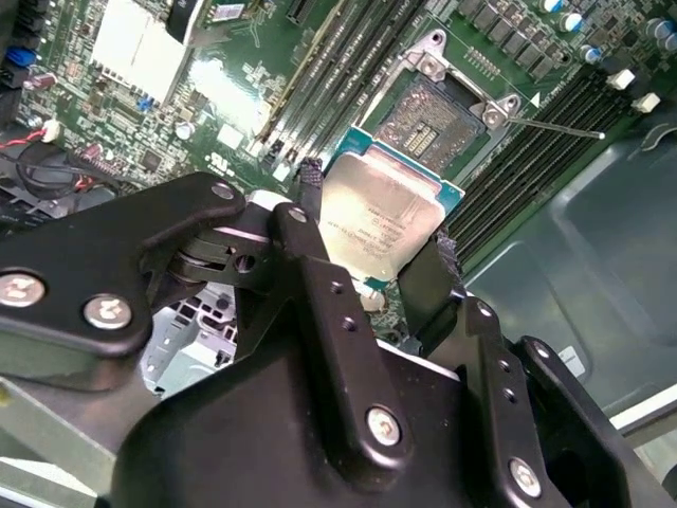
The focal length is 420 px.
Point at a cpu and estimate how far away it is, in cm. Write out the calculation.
Pixel: (392, 199)
Edges: (324, 180), (423, 243)
Span in pixels = √((423 - 324)² + (243 - 180)²) = 117 px
Actual span ≈ 4.2 cm
Depth = focal length × actual span / span in pixels = 420 × 4.2 / 117 = 15.1 cm
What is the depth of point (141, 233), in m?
0.08
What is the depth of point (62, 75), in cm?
24.9
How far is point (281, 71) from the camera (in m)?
0.24
